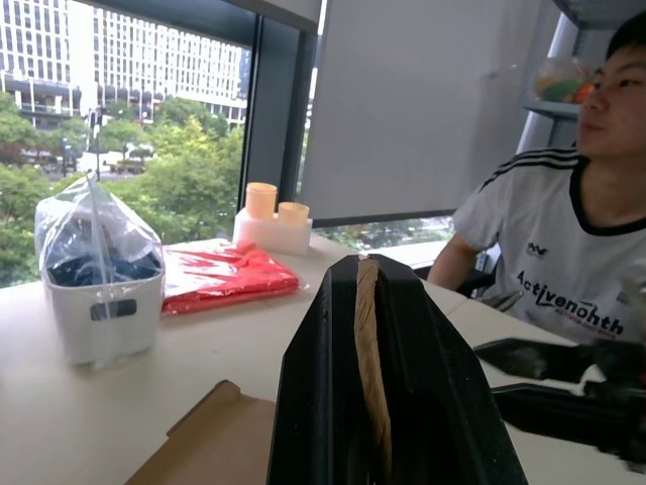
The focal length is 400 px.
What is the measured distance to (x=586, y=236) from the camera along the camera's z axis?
2.428 ft

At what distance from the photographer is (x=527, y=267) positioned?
2.647 ft

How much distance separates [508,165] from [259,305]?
616mm

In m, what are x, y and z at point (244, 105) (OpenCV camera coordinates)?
(-0.173, -0.303, 0.878)

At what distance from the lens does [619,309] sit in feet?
2.331

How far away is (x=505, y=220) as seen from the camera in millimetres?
834

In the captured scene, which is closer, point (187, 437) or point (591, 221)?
point (187, 437)

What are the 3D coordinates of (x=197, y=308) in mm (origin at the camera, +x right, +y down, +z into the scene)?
(-162, 86, 511)

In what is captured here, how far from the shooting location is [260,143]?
911mm

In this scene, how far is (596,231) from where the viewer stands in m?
0.733

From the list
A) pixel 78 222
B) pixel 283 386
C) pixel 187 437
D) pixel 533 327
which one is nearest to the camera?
pixel 283 386

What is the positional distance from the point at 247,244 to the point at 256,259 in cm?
6.1

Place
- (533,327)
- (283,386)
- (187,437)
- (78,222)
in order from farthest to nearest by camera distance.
(533,327) → (78,222) → (187,437) → (283,386)

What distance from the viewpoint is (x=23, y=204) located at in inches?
27.11

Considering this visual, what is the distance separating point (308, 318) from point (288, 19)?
2.696ft

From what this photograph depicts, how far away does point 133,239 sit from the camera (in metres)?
0.426

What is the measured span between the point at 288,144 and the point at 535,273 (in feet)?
1.970

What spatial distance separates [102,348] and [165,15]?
25.41 inches

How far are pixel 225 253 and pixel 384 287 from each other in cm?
60.2

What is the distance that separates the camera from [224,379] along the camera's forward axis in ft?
1.312

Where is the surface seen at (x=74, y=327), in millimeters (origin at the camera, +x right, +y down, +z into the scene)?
(-228, 79, 360)

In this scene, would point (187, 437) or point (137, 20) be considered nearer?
point (187, 437)

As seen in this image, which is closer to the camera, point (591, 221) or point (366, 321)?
point (366, 321)
